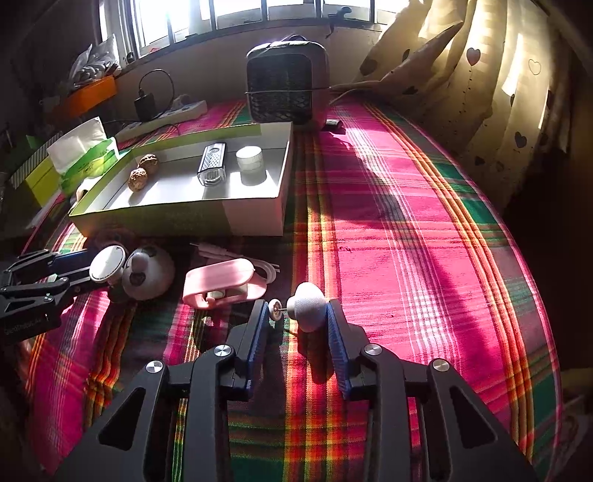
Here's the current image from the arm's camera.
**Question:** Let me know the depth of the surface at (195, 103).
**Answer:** Looks like 0.428 m.

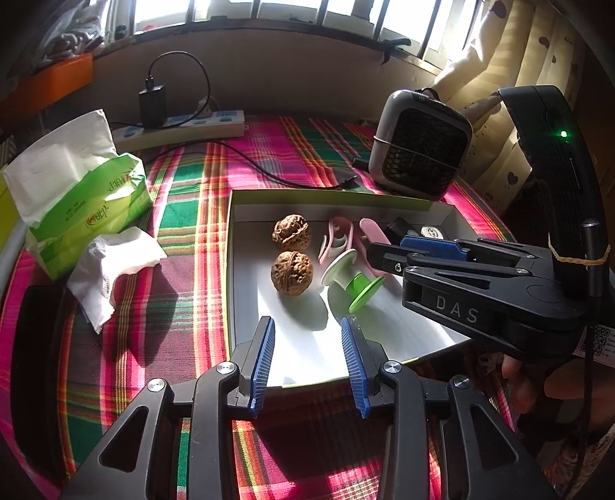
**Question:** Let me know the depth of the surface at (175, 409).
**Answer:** Looks like 0.061 m.

